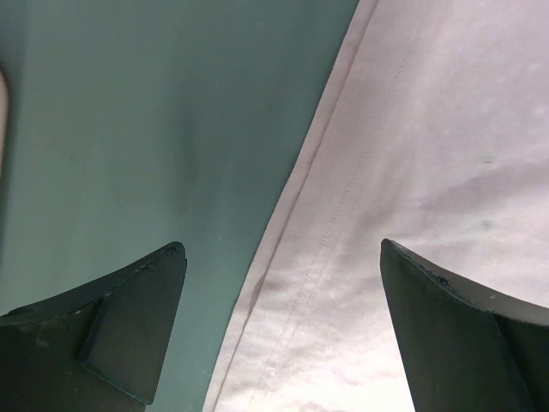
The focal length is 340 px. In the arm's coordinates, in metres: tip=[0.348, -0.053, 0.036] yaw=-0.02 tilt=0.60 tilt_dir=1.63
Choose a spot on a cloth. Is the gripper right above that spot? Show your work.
Cloth: at (424, 154)
Going straight down, the gripper lands at: (283, 236)
Gap right in the image ≈ 0.062 m
Gap up in the image ≈ 0.040 m
Image right, in the arm's axes = (cos(yaw), sin(yaw)) = (cos(-0.02), sin(-0.02)) = (1.000, -0.020)
Image up, in the arm's axes = (-sin(yaw), cos(yaw)) = (0.020, 1.000)
Move = gap right · image right + gap up · image up = 0.062 · (1.000, -0.020) + 0.040 · (0.020, 1.000) = (0.063, 0.039) m
New position = tip + move = (0.348, -0.053) + (0.063, 0.039) = (0.411, -0.014) m
Length of the move = √(0.063² + 0.039²) = 0.074 m
Lined up (within 0.02 m)? 0.074 ≥ 0.02, so no
